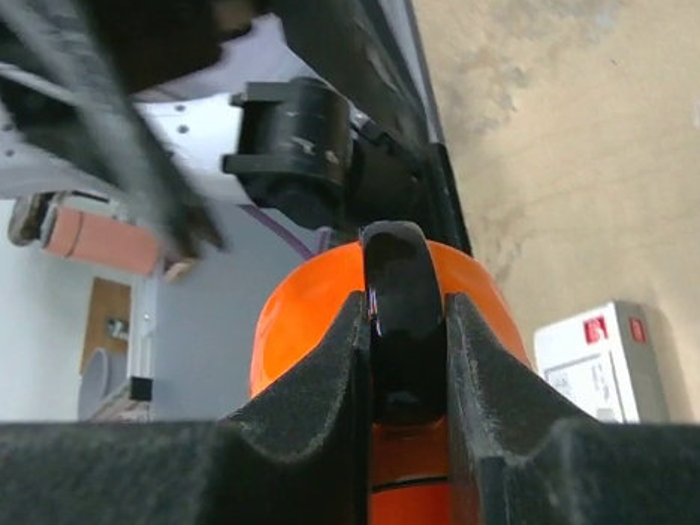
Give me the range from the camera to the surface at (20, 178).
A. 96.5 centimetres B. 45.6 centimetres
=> B. 45.6 centimetres
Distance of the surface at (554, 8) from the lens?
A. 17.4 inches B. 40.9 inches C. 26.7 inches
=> A. 17.4 inches
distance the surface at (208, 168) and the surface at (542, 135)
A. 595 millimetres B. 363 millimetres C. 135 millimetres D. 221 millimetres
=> D. 221 millimetres
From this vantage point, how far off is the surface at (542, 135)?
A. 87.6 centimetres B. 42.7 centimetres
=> B. 42.7 centimetres
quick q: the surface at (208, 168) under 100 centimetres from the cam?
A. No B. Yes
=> B. Yes
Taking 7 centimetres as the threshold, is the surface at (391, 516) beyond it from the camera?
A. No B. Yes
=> B. Yes
